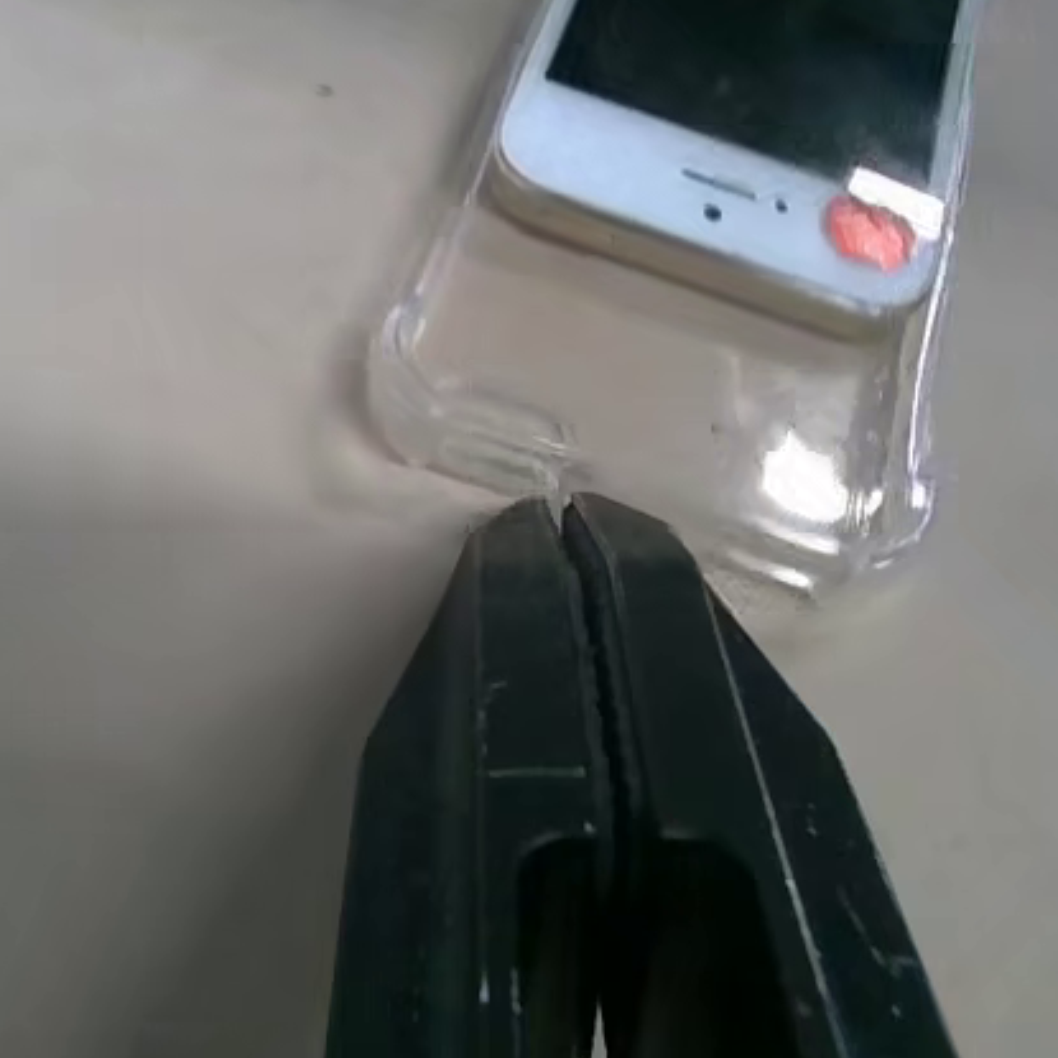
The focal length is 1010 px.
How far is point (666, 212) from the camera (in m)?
0.111
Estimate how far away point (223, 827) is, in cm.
8.6
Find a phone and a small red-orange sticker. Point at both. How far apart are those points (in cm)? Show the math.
Phone: pixel (732, 115), depth ≈ 11.9 cm
Small red-orange sticker: pixel (868, 235), depth ≈ 11.4 cm
Difference across the image ≈ 2.1 cm
Depth difference = 11.9 - 11.4 = 0.5 cm
Distance = sqrt(difference across the image^2 + depth difference^2) = sqrt(2.1^2 + 0.5^2) = 2.2 cm
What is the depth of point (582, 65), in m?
0.119
